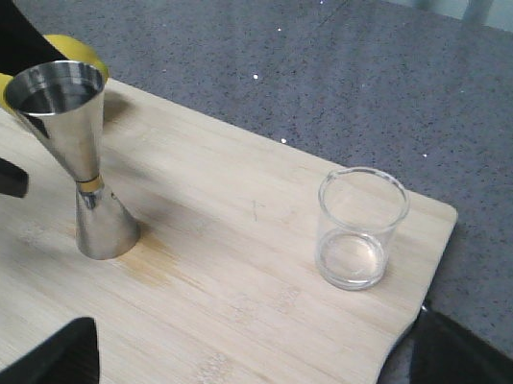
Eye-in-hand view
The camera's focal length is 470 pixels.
**Question:** Left or right: where is the point at [158, 260] relative to the jaws?
**Answer:** left

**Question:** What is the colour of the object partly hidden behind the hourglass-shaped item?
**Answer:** Yellow

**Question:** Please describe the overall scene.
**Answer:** A pale wooden board lies on a dark, speckled surface, with a shiny metal jigger on its left side and an empty clear glass near its right corner. A yellow object is partly visible behind the jigger. Black parts of a gripper extend into view from the left edge and the lower corners.

**Question:** Along the tool's pointing axis, how far past the tip is the point at [158, 260]?
**Answer:** 7.0in

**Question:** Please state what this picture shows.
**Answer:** The picture shows a metal double-ended jigger and a small clear glass standing on a light wooden board, with black gripper parts at the edges of the view.

